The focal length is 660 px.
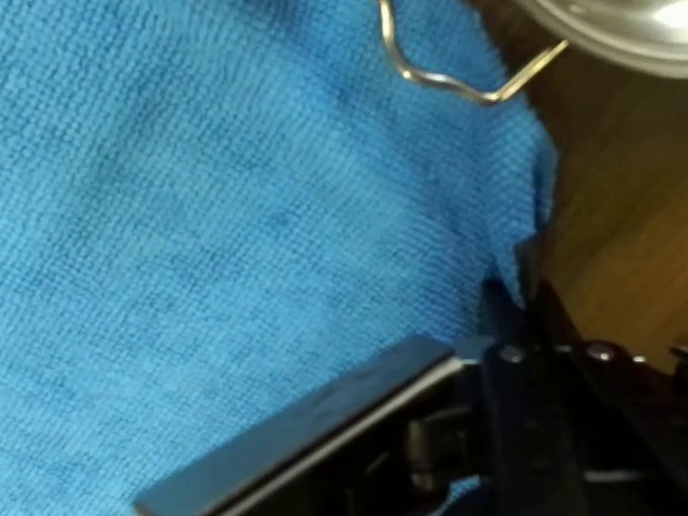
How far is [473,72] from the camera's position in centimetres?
14.4

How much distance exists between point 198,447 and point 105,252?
6.3 cm

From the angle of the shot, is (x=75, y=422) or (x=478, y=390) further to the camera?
(x=75, y=422)

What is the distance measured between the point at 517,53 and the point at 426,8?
0.87 inches

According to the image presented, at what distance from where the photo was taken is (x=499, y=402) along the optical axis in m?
0.103

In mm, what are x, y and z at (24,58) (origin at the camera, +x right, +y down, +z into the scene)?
(-70, -44, 156)

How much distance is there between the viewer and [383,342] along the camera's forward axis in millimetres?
178

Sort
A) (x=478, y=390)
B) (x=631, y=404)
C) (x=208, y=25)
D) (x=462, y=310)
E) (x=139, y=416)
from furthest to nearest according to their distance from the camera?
(x=139, y=416)
(x=462, y=310)
(x=208, y=25)
(x=478, y=390)
(x=631, y=404)

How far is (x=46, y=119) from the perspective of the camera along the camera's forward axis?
0.528 feet

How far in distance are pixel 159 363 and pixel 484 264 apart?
0.302ft

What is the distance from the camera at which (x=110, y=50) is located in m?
0.153

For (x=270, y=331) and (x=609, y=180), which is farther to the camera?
(x=270, y=331)

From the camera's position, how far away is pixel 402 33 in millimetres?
143

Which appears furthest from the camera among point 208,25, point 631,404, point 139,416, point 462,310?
point 139,416

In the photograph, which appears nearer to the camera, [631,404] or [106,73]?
[631,404]

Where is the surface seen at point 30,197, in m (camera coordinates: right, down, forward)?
(-0.075, -0.015, 0.169)

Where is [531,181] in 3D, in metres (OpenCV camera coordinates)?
(0.043, -0.018, 0.149)

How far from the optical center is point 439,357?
0.124 m

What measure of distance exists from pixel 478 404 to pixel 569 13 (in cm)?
7.3

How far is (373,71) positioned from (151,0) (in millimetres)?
49

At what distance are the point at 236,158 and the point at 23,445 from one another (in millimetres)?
109

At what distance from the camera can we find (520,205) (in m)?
0.152

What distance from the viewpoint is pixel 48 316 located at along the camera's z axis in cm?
18.3
